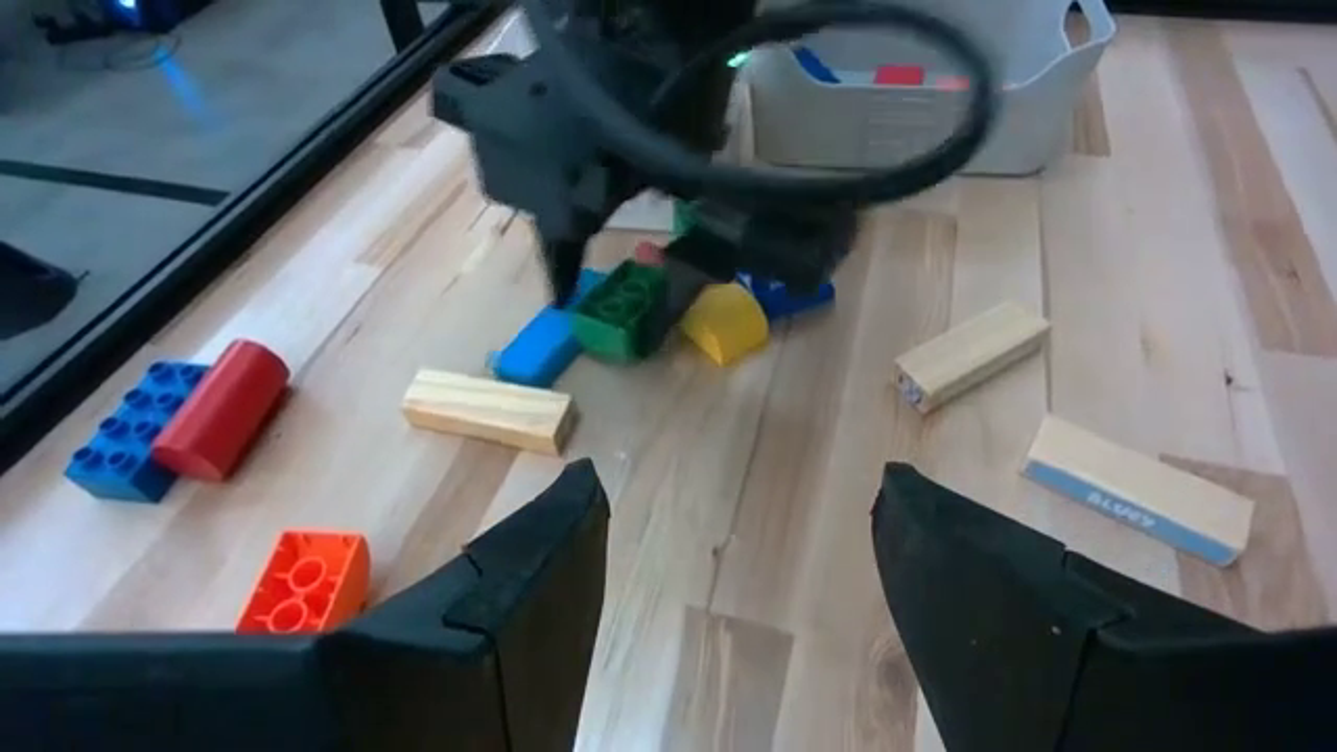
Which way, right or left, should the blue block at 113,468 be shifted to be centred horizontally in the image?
Right

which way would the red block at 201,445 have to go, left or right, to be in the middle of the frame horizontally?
Right

